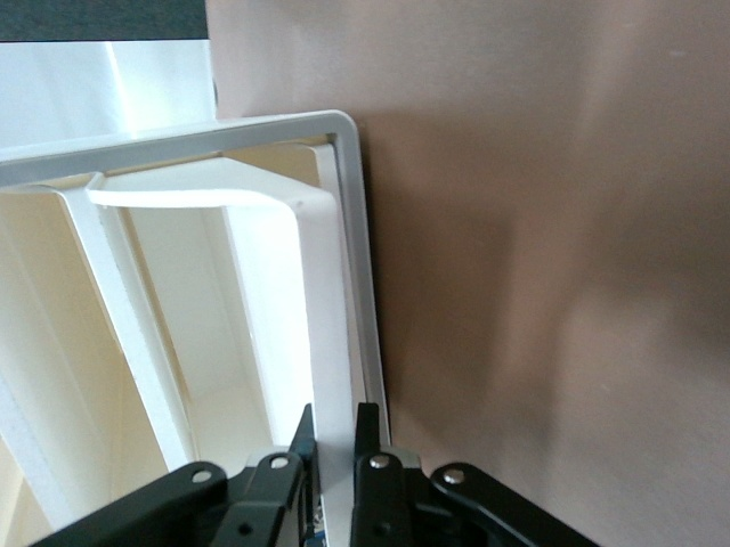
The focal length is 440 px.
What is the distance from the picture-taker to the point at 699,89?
0.365 feet

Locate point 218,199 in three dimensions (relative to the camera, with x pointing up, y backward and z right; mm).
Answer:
(25, -140, -48)

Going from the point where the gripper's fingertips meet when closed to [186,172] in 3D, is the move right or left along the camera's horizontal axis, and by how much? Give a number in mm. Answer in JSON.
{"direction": "left", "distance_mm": 70}

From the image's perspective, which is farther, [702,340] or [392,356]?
[392,356]

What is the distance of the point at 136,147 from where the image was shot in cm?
21.4

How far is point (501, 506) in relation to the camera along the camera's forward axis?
0.100 metres

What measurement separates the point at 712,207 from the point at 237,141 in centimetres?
20.7

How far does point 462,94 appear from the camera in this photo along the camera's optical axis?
18.9 centimetres

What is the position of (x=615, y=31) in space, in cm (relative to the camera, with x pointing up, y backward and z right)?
(7.1, -12.6, 7.1)

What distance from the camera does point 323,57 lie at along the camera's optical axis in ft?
1.000

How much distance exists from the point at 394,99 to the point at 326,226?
0.476ft

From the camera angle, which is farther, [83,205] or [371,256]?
[371,256]

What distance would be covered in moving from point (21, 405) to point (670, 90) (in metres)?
0.314

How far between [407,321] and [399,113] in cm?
12.6

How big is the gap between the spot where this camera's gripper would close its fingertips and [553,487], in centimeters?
10.2

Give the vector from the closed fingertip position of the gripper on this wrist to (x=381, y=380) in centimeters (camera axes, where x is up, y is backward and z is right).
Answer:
(-1.4, -16.9, 2.0)

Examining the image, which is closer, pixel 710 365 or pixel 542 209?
pixel 710 365

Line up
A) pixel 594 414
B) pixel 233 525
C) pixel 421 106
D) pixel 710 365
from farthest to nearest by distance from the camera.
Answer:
pixel 421 106 > pixel 594 414 > pixel 710 365 > pixel 233 525

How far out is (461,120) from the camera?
19.4 centimetres

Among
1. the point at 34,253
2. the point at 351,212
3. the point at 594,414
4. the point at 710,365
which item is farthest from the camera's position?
the point at 34,253

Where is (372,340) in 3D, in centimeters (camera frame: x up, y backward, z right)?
(-4.4, -31.8, 0.3)

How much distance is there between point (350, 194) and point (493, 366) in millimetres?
135

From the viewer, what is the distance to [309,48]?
0.321 m

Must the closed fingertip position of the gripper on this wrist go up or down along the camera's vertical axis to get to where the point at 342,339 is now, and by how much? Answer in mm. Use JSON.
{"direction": "up", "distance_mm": 45}

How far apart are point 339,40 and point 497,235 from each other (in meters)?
0.176

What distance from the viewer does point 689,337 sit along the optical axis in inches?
5.01

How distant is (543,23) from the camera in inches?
5.75
